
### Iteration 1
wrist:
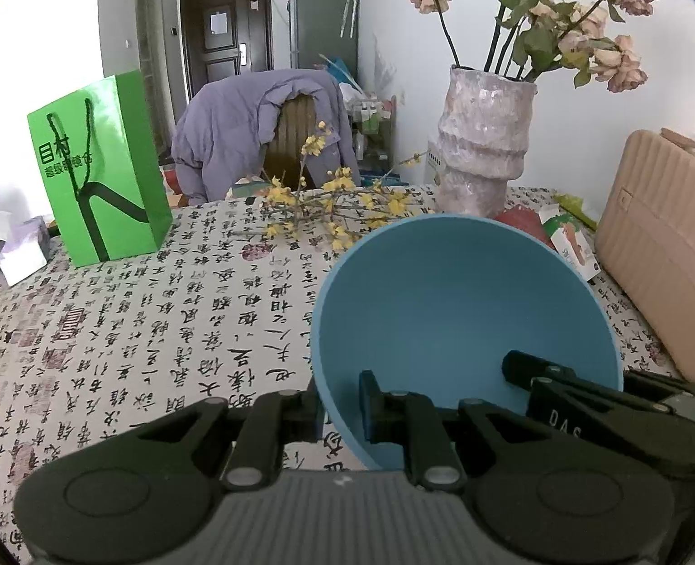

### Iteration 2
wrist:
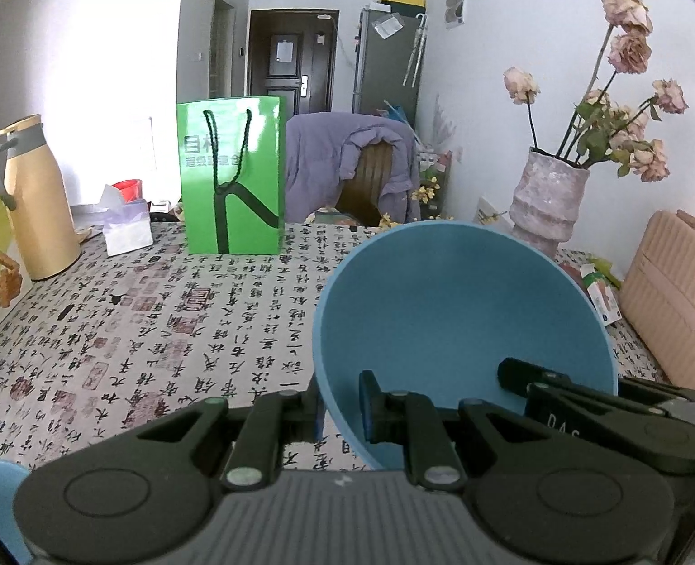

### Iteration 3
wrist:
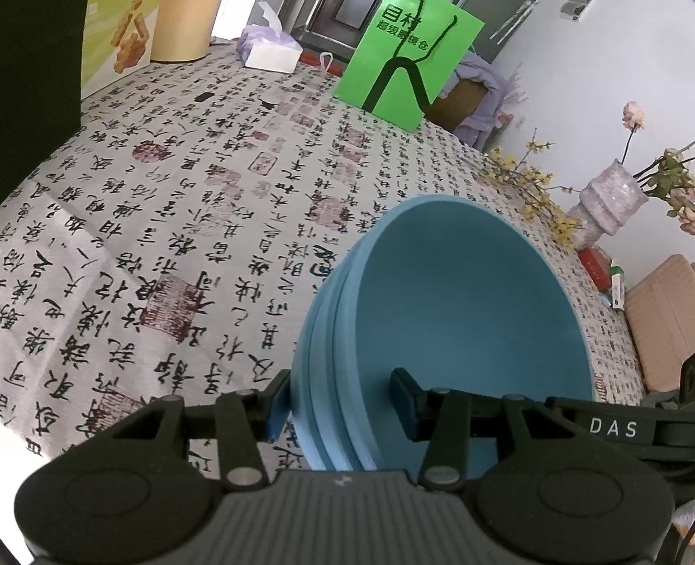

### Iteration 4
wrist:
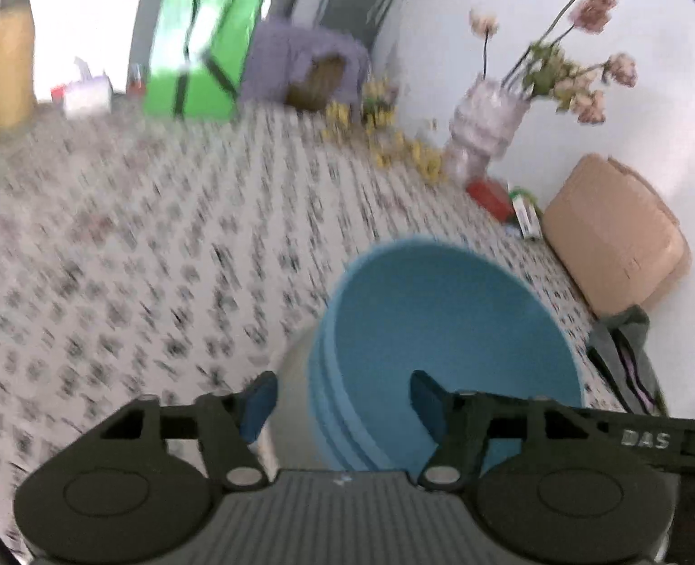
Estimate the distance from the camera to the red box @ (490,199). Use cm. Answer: 67.3 centimeters
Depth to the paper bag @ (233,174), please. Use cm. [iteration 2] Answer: 53.9 centimeters
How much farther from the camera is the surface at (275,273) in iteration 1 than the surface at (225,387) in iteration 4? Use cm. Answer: 19.7 centimeters
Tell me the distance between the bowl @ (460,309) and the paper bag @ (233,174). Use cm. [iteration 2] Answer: 47.1 centimeters
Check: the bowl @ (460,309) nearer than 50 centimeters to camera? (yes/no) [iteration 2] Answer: yes
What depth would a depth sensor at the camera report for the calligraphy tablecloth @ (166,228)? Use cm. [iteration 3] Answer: 27.8 centimeters
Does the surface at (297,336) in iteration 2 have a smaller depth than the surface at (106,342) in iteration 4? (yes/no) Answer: no
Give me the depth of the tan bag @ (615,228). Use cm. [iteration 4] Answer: 50.4 centimeters
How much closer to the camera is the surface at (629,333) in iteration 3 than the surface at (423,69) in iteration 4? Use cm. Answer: 104.6 centimeters
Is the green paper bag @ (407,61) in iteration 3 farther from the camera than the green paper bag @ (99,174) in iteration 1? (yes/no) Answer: yes
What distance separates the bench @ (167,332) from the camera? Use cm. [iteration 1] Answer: 35.3 centimeters
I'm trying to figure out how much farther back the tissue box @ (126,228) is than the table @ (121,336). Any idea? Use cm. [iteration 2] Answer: 17.0 centimeters
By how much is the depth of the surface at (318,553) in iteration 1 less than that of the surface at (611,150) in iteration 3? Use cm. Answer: 103.3 centimeters
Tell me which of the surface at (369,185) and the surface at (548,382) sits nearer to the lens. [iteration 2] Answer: the surface at (548,382)
